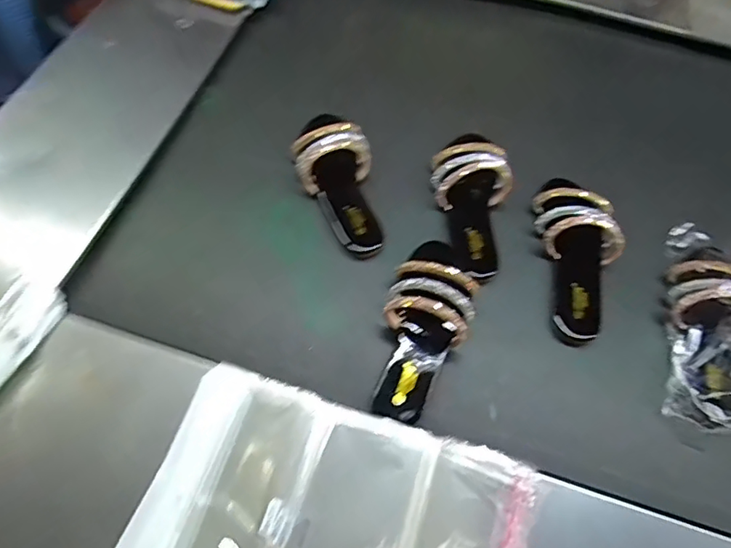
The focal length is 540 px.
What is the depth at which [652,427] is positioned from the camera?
2.097ft

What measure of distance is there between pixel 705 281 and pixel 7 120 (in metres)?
0.969

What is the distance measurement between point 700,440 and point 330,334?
0.445 m

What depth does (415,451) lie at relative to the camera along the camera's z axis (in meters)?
0.554

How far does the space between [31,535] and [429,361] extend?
0.441 metres

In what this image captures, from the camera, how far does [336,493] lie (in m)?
0.543

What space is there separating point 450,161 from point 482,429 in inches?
14.33

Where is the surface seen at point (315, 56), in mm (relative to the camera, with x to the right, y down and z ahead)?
(-88, -385, 954)

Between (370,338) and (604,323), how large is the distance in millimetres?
306

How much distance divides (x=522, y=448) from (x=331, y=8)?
2.639ft

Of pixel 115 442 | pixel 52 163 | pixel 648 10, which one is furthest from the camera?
pixel 648 10

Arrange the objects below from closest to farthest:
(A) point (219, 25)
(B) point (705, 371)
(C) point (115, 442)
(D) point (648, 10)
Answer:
(C) point (115, 442), (B) point (705, 371), (A) point (219, 25), (D) point (648, 10)

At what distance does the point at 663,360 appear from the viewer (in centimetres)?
67.6

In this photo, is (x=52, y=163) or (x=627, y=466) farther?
(x=52, y=163)

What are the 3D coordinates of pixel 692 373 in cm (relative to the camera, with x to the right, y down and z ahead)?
(39.7, 12.1, 65.5)

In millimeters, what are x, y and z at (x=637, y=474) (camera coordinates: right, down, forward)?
(311, 229, 616)

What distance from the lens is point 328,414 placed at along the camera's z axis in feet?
1.879

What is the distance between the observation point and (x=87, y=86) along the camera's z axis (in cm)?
83.7

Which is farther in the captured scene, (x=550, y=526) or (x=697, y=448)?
(x=697, y=448)

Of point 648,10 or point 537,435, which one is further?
point 648,10

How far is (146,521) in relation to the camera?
0.525 meters

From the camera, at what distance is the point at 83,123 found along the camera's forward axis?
841mm

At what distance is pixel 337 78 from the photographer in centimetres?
98.7
